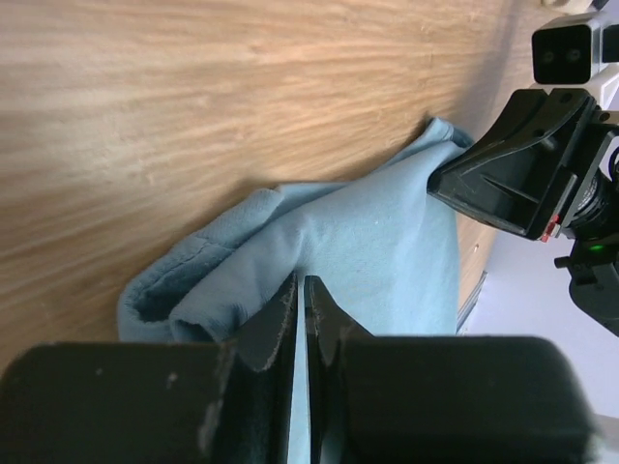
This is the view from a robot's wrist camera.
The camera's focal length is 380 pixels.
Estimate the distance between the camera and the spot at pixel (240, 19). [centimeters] ~10cm.
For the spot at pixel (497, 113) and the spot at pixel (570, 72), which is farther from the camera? The spot at pixel (497, 113).
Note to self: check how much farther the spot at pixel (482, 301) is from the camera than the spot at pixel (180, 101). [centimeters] ~72cm.
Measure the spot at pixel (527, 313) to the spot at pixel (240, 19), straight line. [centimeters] ~83cm.
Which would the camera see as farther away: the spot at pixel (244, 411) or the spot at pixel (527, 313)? The spot at pixel (527, 313).
